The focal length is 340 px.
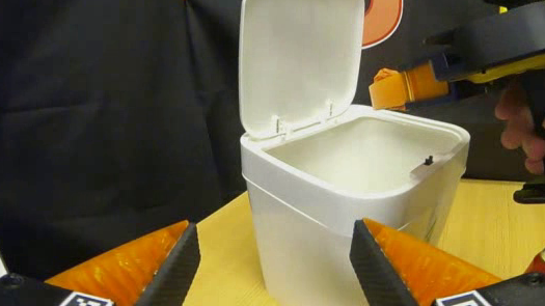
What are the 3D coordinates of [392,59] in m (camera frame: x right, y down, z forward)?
(0.235, -0.199, 0.589)

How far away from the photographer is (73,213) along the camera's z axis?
759 millimetres

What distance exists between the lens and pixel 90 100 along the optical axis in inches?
27.51

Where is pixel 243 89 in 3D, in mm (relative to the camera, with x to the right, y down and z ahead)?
(-28, -69, 315)

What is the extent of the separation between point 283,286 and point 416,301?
34.6 cm

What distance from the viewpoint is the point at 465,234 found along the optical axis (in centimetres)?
49.0

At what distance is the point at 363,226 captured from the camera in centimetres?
14.5

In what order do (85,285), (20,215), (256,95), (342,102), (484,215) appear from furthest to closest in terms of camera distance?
1. (20,215)
2. (484,215)
3. (342,102)
4. (256,95)
5. (85,285)

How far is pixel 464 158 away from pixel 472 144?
366 mm

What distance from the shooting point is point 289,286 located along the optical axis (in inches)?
15.32

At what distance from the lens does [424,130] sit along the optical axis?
1.167 feet

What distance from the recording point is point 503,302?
0.069 m

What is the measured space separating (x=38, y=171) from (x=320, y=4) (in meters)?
0.767

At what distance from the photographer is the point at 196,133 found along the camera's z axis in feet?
2.934

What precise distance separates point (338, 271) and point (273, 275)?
0.149m

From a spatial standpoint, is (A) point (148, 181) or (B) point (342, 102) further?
(A) point (148, 181)

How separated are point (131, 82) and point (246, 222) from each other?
18.10 inches

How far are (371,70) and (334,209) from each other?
0.459 m

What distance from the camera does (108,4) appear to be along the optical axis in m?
0.632

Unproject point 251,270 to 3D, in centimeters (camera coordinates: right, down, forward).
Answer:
(-3.4, 22.1, 51.6)

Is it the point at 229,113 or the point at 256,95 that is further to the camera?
the point at 229,113

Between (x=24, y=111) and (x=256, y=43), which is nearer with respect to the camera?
(x=256, y=43)

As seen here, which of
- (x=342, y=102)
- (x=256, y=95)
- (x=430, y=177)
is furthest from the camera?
(x=342, y=102)
